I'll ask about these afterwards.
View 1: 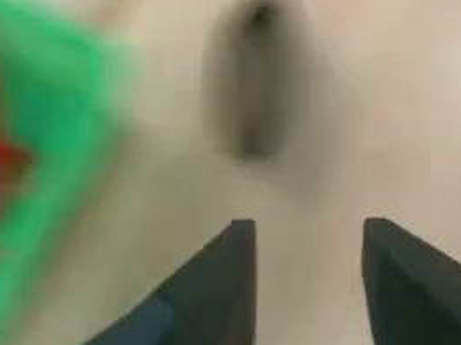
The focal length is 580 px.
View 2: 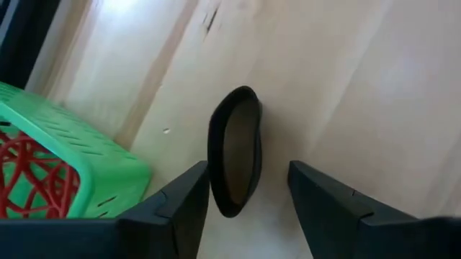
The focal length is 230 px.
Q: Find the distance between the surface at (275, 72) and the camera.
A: 110mm
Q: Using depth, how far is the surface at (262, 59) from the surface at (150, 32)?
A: 66mm
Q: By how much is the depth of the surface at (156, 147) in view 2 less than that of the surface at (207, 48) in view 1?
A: 83mm
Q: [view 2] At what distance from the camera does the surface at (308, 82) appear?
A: 106mm
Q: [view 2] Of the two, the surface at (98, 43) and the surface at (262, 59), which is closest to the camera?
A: The surface at (262, 59)
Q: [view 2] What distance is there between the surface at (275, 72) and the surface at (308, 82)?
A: 16mm
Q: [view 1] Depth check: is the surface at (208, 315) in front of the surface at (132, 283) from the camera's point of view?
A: Yes
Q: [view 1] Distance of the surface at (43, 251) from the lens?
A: 205mm
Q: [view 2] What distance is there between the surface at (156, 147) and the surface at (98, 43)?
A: 74mm
